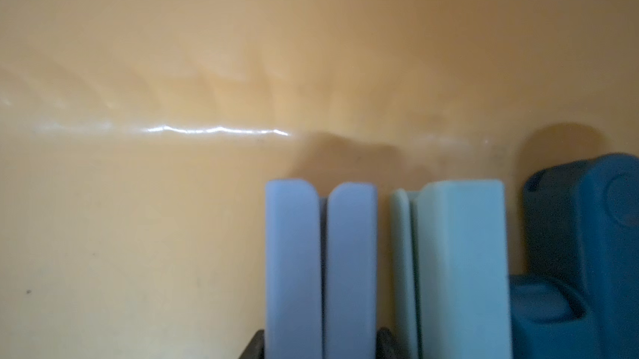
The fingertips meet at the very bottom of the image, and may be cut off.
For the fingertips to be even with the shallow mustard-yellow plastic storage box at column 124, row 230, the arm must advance 0.02 metres.
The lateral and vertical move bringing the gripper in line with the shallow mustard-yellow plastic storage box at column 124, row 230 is 0.08 metres to the left and 0.04 metres up.
